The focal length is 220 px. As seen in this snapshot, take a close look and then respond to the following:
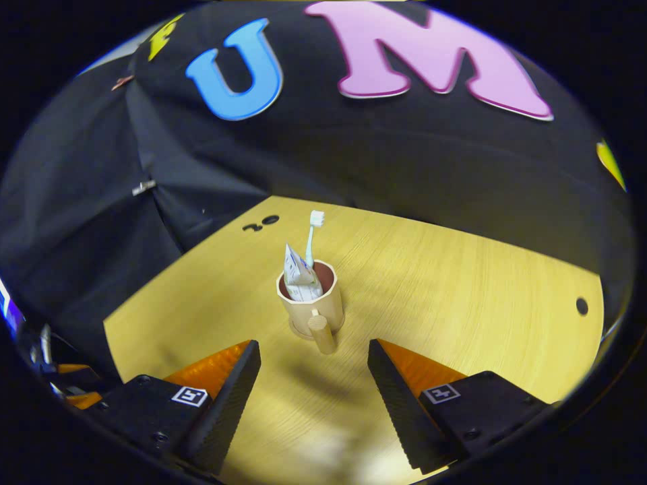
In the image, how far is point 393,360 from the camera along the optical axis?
105 millimetres

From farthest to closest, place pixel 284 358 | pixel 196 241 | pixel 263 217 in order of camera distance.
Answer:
1. pixel 196 241
2. pixel 263 217
3. pixel 284 358

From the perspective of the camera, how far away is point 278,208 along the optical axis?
27.76 inches

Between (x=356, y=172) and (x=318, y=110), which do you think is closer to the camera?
(x=318, y=110)

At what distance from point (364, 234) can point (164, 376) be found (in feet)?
1.795

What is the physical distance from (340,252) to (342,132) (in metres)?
0.285

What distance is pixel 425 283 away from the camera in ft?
1.114

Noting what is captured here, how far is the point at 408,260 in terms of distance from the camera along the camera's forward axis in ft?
1.306

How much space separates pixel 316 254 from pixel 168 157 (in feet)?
2.583

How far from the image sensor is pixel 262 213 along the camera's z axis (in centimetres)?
69.7

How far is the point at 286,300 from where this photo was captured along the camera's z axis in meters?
0.230

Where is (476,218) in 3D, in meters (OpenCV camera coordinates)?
(0.328, -0.060, 0.376)

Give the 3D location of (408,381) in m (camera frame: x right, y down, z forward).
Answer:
(0.044, 0.078, 0.081)

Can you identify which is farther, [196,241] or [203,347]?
[196,241]

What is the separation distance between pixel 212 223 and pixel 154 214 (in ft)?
0.950

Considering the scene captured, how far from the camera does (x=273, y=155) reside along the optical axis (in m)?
0.547

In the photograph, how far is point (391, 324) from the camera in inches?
11.46

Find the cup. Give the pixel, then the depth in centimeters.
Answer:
(313, 307), 23.1 centimeters
